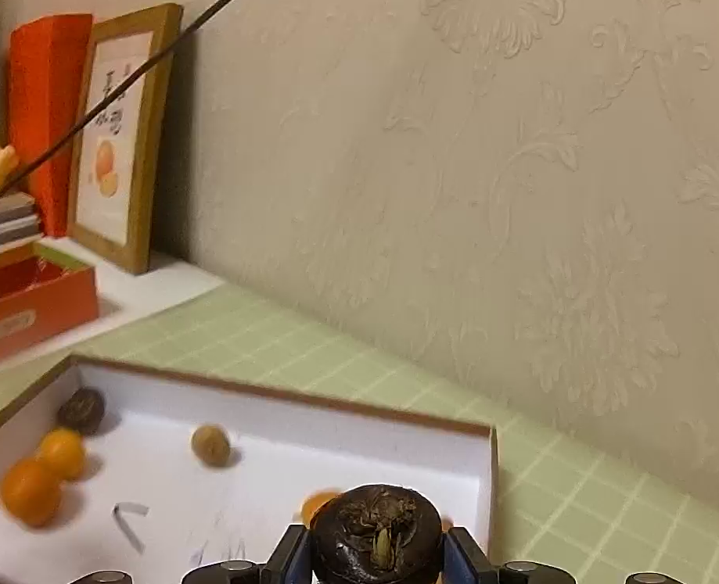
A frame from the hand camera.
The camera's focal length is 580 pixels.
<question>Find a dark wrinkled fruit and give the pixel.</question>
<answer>377,549</answer>
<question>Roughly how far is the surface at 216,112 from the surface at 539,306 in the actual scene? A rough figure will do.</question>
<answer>17 inches.</answer>
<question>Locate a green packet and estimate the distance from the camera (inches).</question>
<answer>Not in view.</answer>
